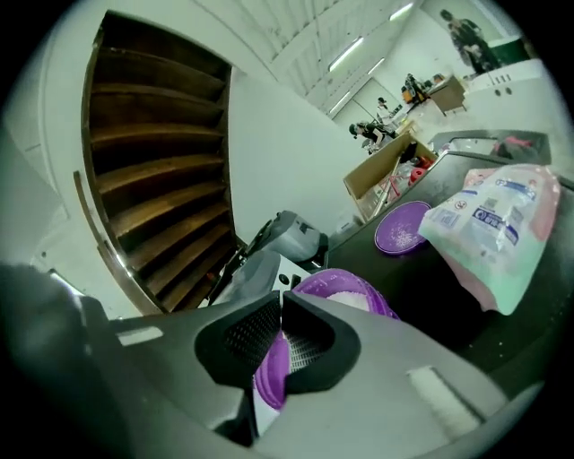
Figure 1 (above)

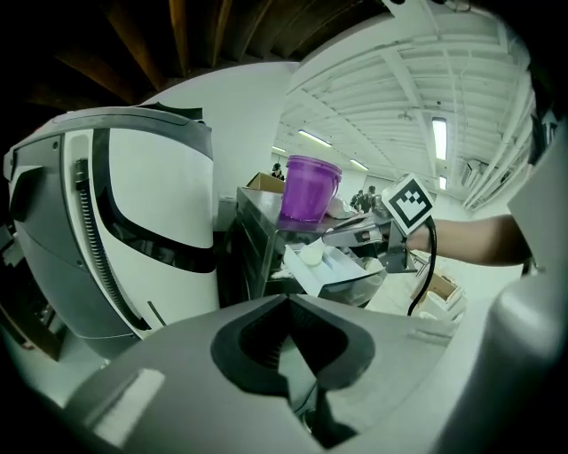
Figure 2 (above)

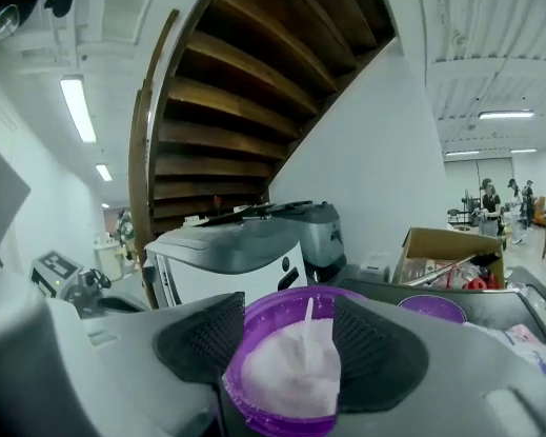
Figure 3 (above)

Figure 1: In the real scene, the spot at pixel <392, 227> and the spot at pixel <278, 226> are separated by 79.5 cm, point to point.
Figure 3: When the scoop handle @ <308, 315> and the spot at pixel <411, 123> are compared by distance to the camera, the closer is the scoop handle @ <308, 315>.
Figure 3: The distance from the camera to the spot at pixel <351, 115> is 112.4 cm.
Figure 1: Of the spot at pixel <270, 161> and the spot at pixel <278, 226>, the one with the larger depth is the spot at pixel <270, 161>.
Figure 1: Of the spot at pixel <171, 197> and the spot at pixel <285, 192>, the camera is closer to the spot at pixel <171, 197>.
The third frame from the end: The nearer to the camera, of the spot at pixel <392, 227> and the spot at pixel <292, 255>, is the spot at pixel <392, 227>.
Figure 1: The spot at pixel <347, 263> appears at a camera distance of 39.0 cm.
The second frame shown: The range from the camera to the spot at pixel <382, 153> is 319.6 cm.
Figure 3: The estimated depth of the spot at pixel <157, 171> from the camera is 101.5 cm.
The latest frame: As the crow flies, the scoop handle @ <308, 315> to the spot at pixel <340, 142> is 141.9 cm.
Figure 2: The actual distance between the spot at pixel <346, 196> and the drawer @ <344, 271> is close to 646.4 cm.
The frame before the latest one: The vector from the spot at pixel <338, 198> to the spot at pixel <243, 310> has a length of 53.2 cm.
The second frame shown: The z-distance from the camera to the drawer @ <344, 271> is 28.8 cm.
